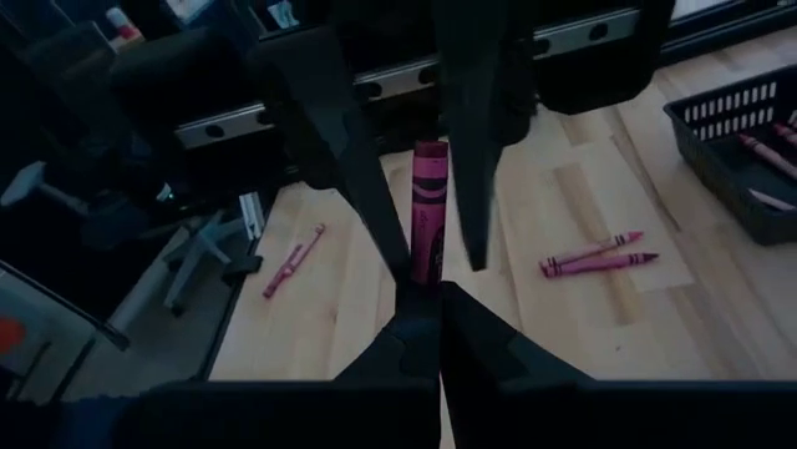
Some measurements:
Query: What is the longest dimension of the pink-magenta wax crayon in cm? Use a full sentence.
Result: At full length, the pink-magenta wax crayon measures close to 3.5 cm.
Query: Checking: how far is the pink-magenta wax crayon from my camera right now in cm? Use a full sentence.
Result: Seen from the camera, the pink-magenta wax crayon lies at a depth of 9.8 cm.
